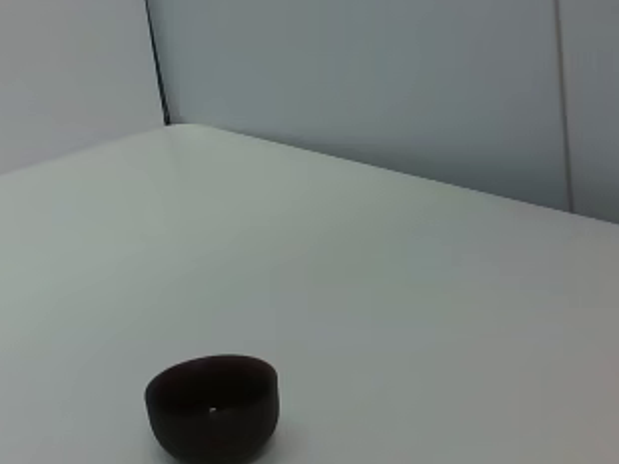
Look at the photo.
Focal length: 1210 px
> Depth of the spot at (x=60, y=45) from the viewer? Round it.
90 centimetres
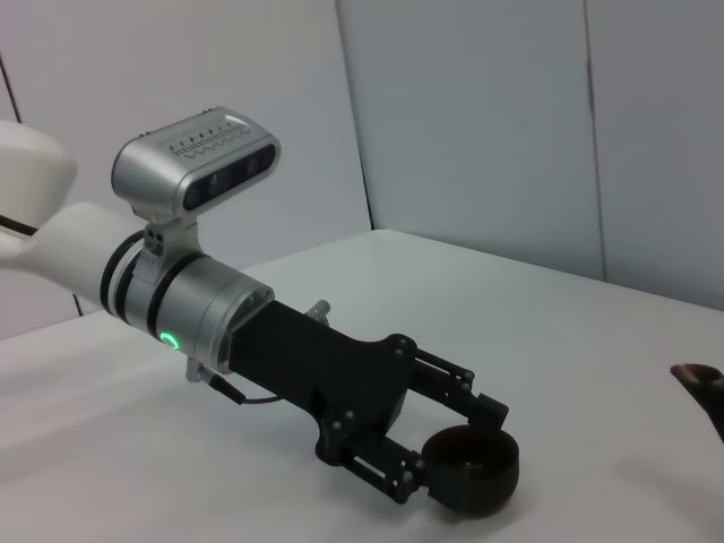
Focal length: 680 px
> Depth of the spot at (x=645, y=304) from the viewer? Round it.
59 centimetres
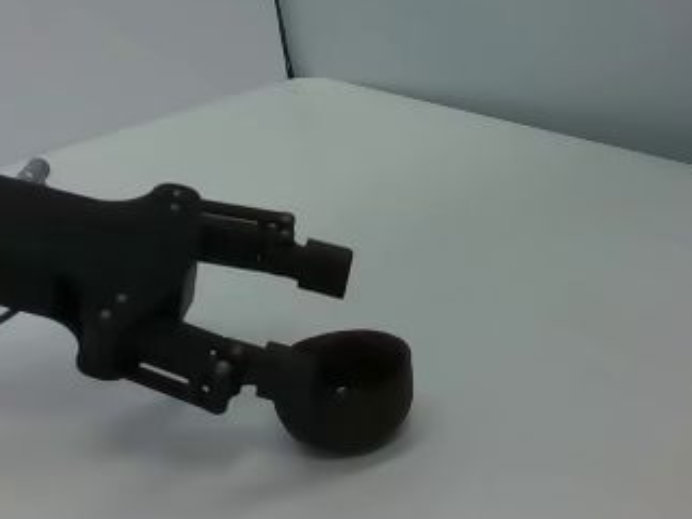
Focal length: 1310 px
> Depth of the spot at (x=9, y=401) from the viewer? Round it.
54 centimetres
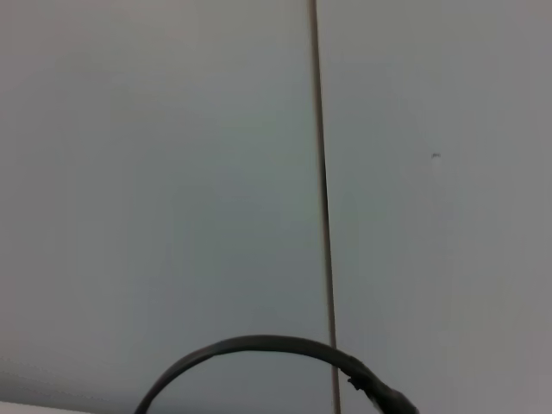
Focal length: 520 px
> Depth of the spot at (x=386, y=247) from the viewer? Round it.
38 centimetres
